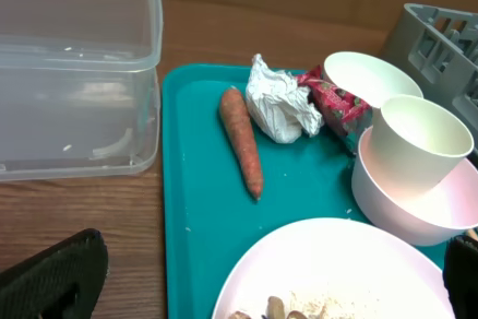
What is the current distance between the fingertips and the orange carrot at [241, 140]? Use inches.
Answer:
9.0 inches
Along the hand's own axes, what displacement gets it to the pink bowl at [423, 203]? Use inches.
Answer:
right: 5.2 inches; down: 5.2 inches; forward: 7.2 inches
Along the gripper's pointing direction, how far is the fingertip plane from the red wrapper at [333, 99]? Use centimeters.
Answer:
25.4 centimeters
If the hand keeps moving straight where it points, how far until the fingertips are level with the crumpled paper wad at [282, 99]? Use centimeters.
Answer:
23.3 centimeters
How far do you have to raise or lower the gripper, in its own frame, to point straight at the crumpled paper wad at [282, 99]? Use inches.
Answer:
down: 2.1 inches
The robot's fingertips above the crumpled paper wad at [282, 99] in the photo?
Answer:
no
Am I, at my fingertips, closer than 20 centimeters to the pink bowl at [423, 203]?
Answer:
no
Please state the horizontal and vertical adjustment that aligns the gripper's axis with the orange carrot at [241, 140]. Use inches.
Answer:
left: 1.2 inches; down: 3.3 inches
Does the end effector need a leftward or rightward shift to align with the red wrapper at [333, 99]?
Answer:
right
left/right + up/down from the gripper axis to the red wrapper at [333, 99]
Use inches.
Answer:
right: 2.2 inches; down: 2.4 inches
